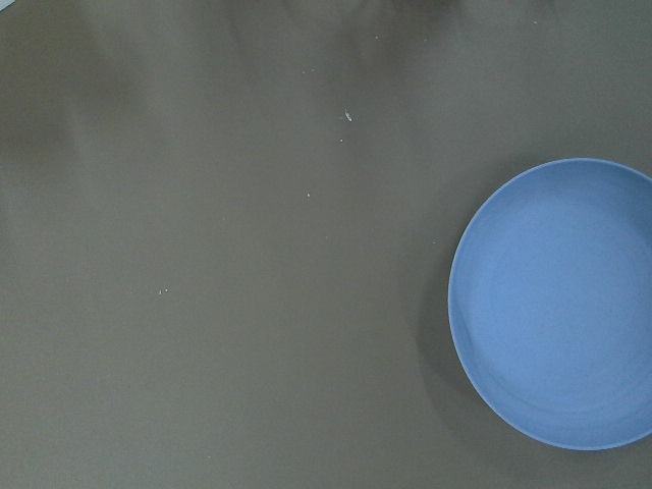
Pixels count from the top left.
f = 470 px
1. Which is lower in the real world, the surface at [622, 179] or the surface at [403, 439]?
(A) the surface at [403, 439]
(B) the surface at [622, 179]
(A)
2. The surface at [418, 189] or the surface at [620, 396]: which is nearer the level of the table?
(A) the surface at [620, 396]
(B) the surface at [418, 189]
(B)
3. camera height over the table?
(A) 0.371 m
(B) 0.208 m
(A)
